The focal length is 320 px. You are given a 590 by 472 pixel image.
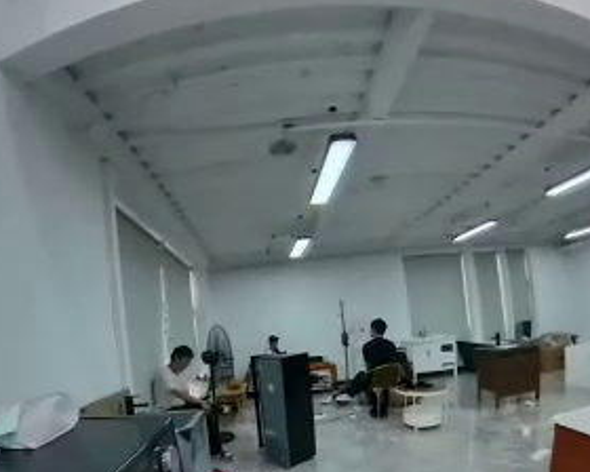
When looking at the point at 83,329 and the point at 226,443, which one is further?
the point at 226,443

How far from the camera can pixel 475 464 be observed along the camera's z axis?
2.277 meters

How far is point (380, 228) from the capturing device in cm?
546.9

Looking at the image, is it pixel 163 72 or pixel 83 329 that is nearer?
pixel 83 329

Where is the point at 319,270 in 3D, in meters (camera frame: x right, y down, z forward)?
(0.400, 0.552, 5.339)

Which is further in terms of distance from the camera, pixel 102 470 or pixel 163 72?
pixel 163 72

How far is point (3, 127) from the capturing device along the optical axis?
1.093 meters

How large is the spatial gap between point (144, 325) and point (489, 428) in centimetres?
400.8

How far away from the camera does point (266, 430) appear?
268.8cm

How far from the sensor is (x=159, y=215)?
11.294 ft

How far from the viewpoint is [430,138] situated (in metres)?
3.336

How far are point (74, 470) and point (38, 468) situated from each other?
6.5cm

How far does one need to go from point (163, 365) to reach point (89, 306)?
200.0cm

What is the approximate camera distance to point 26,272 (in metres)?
1.070

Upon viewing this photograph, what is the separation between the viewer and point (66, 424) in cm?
43.8

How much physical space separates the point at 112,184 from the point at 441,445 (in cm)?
383.6

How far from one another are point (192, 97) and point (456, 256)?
5390mm

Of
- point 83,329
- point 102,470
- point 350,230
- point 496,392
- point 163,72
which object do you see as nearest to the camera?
point 102,470

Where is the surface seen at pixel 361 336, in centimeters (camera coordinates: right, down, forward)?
(115.3, 160.0, 525.4)

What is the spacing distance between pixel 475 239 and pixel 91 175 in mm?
6213

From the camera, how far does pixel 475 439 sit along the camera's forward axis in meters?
2.823

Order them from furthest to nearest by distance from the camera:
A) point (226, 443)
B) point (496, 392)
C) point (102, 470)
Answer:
point (496, 392), point (226, 443), point (102, 470)

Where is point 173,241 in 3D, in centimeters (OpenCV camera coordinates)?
(-157.0, 1.6, 406.9)
